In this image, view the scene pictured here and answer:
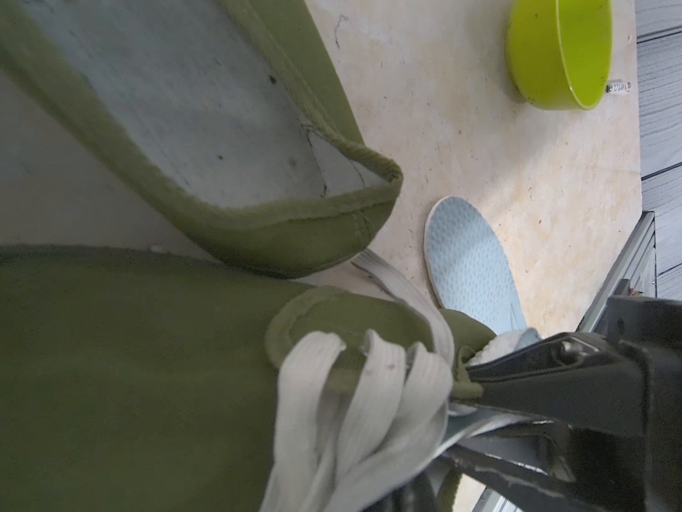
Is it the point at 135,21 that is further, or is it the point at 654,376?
the point at 135,21

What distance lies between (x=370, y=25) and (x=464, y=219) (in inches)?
5.08

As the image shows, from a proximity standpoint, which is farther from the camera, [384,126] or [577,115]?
[577,115]

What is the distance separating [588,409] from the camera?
0.09 m

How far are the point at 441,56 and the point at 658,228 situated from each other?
0.68m

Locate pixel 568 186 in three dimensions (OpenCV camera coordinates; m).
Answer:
(0.261, -0.075, 0.327)

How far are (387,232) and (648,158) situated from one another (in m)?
0.65

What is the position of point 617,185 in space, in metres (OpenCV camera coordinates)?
(0.417, -0.101, 0.420)

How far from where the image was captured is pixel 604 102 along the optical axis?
371 millimetres

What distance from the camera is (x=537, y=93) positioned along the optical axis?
0.23 m

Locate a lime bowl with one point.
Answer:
[562, 44]

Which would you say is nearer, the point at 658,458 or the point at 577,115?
the point at 658,458

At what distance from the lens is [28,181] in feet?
0.37

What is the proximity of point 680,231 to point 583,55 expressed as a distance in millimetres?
554

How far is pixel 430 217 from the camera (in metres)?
0.20

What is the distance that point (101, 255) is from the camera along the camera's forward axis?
0.11 metres

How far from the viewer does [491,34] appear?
0.23 metres

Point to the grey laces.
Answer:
(351, 440)

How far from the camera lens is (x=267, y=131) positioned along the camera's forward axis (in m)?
0.14
